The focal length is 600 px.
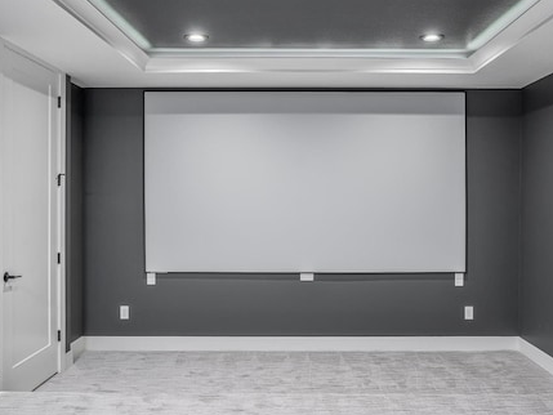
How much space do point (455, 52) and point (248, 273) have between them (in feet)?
8.92

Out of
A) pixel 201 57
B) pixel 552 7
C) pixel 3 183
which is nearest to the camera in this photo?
pixel 552 7

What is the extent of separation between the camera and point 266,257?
562 centimetres

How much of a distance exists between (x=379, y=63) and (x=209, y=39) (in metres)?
1.41

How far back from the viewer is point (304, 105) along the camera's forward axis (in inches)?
220

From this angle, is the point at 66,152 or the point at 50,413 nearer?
the point at 50,413

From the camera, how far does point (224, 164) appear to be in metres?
5.60

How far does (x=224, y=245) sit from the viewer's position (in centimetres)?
563

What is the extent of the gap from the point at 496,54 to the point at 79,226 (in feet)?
12.8

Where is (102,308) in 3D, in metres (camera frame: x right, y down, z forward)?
(-1.65, 0.96, 5.72)

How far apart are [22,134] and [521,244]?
442cm

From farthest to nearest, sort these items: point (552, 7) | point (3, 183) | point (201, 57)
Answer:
1. point (201, 57)
2. point (3, 183)
3. point (552, 7)

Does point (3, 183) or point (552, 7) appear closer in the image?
point (552, 7)

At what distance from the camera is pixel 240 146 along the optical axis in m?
5.60

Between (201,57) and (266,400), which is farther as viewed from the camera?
(201,57)

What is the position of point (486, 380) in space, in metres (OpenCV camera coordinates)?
(1.67, 1.38, 4.67)

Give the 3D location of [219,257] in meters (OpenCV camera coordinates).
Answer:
(-0.53, 0.47, 5.64)

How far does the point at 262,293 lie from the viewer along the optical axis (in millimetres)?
5661

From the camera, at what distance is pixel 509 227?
5.60m

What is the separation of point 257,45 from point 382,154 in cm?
162

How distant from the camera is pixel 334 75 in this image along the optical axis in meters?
5.00

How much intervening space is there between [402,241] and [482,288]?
2.93 ft

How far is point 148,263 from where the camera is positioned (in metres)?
5.67
